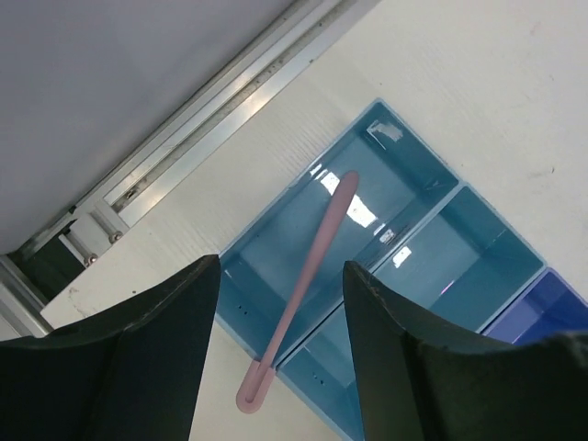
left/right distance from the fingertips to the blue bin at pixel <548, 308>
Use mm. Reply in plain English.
The left/right gap between the gripper fingers and the blue bin at pixel <548, 308> measures 199 millimetres right.

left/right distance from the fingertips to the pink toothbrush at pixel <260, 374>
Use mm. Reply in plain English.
The left/right gap between the gripper fingers and the pink toothbrush at pixel <260, 374> measures 13 millimetres left.

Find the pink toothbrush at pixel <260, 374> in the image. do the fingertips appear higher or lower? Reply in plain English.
The fingertips are higher in the image.

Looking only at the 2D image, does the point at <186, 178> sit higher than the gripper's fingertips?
Yes.

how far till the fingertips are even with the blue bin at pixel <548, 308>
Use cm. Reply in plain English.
Projected onto the approach axis, the distance from the fingertips to the blue bin at pixel <548, 308> comes to 4.5 centimetres.

